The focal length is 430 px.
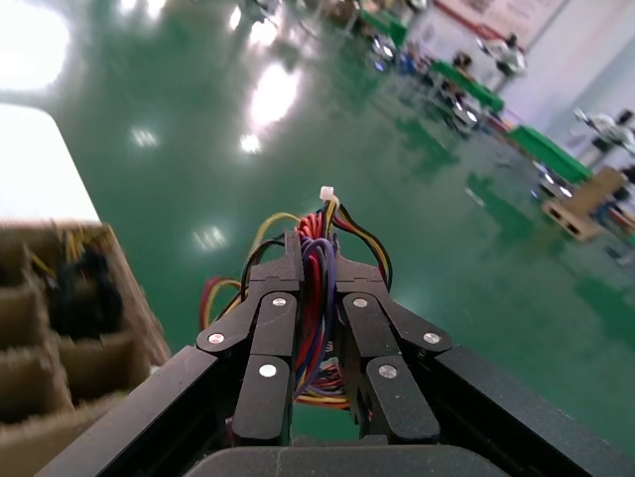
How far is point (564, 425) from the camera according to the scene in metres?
0.08

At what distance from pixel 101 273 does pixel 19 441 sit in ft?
0.69

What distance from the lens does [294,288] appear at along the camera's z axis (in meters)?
0.12

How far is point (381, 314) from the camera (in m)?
0.11

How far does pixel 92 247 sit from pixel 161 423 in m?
0.53

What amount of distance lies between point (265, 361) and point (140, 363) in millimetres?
467

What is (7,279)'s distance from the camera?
497 millimetres

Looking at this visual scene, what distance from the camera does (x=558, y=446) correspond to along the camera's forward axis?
0.240 ft

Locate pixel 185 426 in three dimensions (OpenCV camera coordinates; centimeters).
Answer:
(-2.6, 3.7, 8.4)

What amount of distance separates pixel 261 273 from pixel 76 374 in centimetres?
45.6

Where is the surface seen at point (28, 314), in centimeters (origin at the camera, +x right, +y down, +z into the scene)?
(-33.5, 8.8, 47.2)

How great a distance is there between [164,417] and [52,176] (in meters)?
1.05

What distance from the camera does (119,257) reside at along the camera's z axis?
1.760 ft

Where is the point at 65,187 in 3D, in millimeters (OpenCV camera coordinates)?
(-570, -116, 936)

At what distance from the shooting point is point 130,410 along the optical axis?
7.6cm

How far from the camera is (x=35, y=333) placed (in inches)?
18.19

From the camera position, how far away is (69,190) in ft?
3.06
